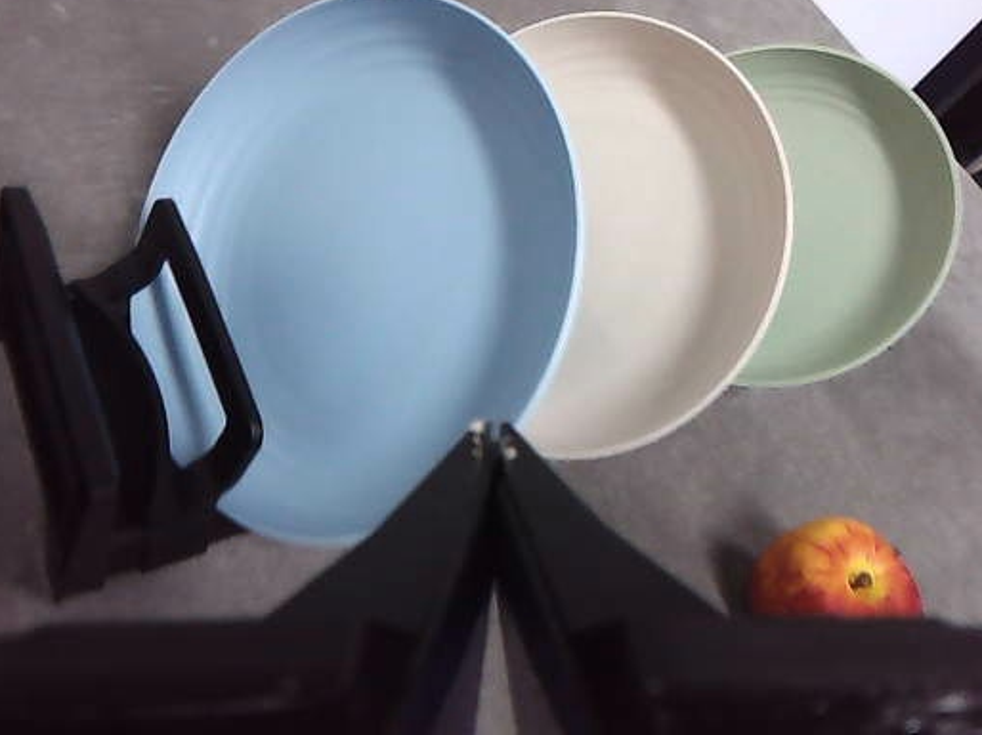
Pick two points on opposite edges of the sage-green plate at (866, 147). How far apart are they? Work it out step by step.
Real size ≈ 18.0 cm
Edge pixels: (843, 54), (850, 367)
Size in the image = √((850 - 843)² + (367 - 54)²) = 313 px
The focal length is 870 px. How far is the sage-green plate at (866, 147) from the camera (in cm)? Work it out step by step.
Depth = focal length × real size / size in the image = 870 × 18.0 / 313 = 50.0 cm
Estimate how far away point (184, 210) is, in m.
0.36
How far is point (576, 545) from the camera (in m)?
0.09
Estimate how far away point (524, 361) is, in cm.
28.6
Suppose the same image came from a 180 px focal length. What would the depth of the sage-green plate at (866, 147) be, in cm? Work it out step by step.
Depth = focal length × real size / size in the image = 180 × 18.0 / 313 = 10.4 cm
